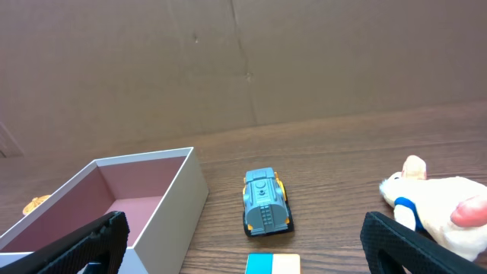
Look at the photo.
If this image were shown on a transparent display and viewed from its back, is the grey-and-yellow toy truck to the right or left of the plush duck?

right

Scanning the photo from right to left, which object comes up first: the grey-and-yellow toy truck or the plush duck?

the plush duck

